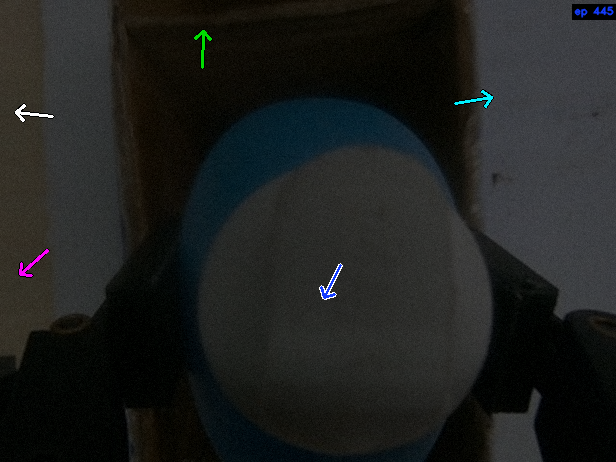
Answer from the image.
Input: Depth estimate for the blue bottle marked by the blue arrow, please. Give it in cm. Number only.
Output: 6.3
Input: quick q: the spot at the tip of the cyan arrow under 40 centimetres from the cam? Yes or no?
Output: yes
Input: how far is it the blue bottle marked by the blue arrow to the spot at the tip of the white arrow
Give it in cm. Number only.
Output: 32.8
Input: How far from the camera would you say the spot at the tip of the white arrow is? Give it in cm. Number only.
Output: 28.8
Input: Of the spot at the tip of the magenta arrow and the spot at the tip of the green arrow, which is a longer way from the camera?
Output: spot at the tip of the magenta arrow
